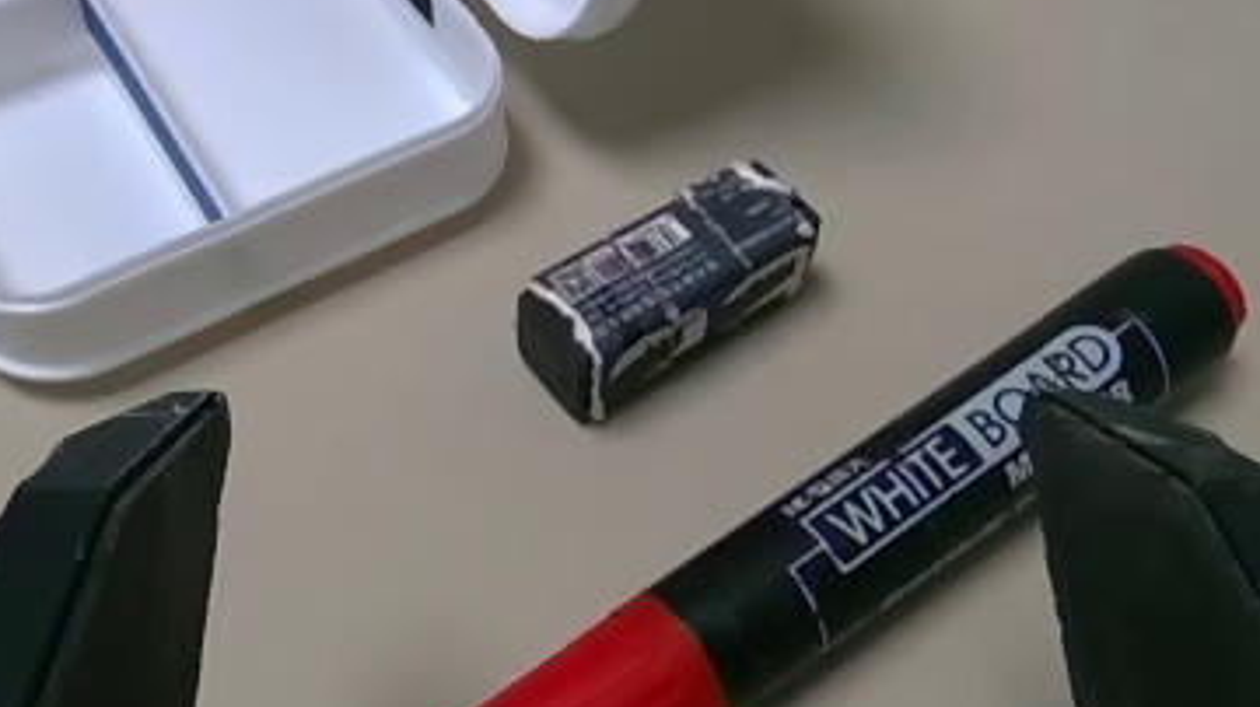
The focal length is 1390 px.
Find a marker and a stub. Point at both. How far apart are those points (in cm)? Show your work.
Marker: pixel (838, 554), depth ≈ 15.8 cm
Stub: pixel (635, 302), depth ≈ 18.1 cm
Gap in the image plane ≈ 3.7 cm
Depth gap = 18.1 - 15.8 = 2.3 cm
Straight-line distance = √(gap in the image plane² + depth gap²) = √(3.7² + 2.3²) = 4.4 cm
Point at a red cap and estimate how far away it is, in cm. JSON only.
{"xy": [621, 705], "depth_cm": 14.9}
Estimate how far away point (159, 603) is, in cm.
10.0
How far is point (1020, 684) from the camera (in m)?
0.162
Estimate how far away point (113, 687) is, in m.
0.089
